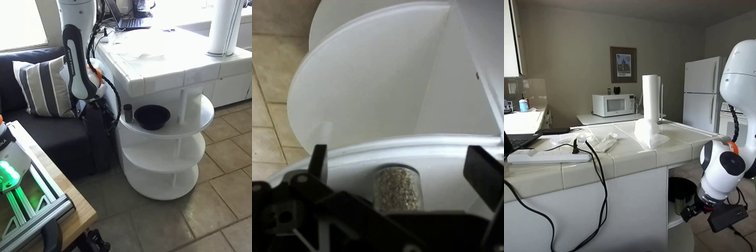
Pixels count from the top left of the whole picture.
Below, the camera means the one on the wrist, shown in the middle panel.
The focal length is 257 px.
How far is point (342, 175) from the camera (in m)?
0.258
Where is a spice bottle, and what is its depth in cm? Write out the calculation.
Location: (400, 191)
Edges: (373, 191), (420, 187)
Apparent span = √((420 - 373)² + (191 - 187)²) = 47 px
True span ≈ 4.3 cm
Distance from the camera = focal length × true span / apparent span = 257 × 4.3 / 47 = 23.5 cm
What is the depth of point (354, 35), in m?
0.434
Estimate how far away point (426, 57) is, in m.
0.450
